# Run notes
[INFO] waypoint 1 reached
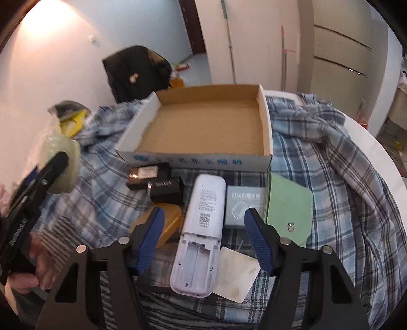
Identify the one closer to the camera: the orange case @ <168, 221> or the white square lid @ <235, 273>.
The white square lid.
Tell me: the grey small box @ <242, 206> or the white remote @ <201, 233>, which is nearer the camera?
The white remote.
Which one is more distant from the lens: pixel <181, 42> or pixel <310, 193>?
Pixel <181, 42>.
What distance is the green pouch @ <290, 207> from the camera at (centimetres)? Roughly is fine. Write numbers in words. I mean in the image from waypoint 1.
Fourteen centimetres.
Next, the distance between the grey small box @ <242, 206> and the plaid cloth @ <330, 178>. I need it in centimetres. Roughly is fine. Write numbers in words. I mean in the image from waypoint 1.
Fifteen centimetres.
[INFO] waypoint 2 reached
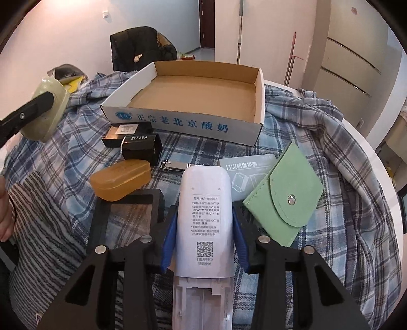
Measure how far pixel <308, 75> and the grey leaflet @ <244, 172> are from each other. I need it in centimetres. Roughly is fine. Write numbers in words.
One hundred forty-five centimetres.
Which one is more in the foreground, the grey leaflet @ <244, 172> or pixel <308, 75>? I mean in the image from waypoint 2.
The grey leaflet @ <244, 172>.
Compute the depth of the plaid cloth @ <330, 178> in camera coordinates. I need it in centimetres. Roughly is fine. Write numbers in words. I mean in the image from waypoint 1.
Seventeen centimetres.
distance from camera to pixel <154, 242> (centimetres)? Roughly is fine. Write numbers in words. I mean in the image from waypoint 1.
Nine centimetres.
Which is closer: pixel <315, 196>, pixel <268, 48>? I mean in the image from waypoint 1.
Pixel <315, 196>.
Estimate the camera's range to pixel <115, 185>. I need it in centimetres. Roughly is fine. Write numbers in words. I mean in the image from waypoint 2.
Eleven centimetres.
